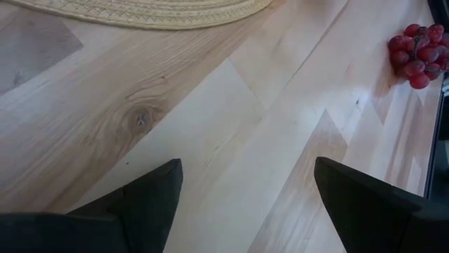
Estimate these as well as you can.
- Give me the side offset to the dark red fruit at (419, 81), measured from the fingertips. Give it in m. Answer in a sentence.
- The off-center distance of the dark red fruit at (419, 81) from the gripper centerline is 0.228 m right.
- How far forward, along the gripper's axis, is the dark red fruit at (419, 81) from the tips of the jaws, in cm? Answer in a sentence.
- Along the gripper's pointing direction, the dark red fruit at (419, 81) lies ahead of the fingertips by 18.5 cm.
